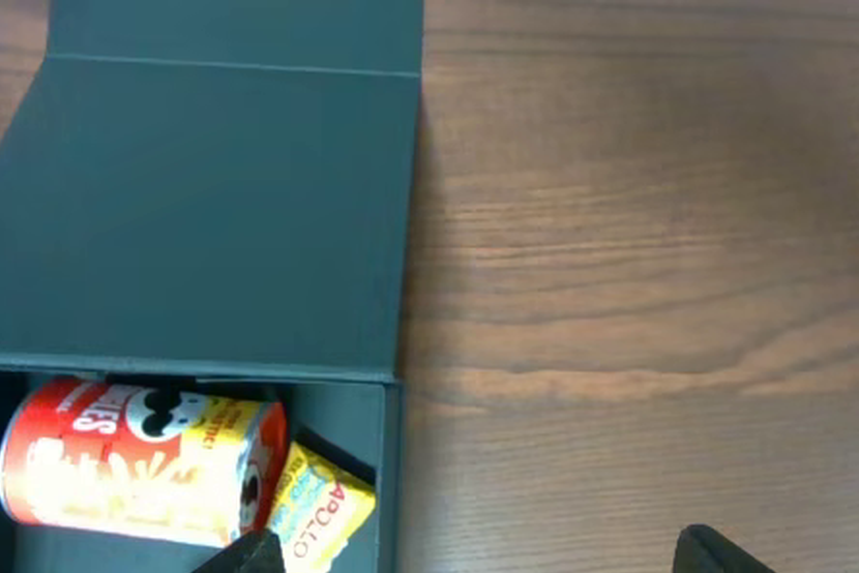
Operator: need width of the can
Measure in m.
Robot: 0.063 metres
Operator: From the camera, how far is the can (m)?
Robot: 0.259 metres
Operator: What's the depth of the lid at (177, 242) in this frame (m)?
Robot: 0.280 metres
